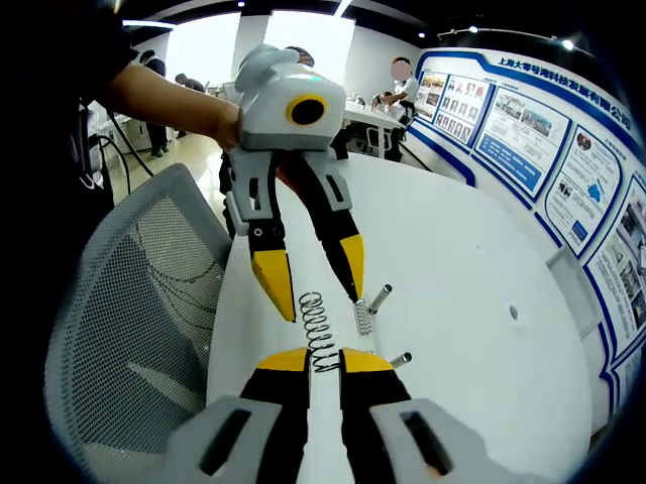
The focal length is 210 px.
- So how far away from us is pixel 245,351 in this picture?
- 0.220 m
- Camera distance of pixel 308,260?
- 0.340 m
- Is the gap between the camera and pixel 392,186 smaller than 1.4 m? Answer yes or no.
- yes
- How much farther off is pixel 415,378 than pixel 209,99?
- 0.062 m
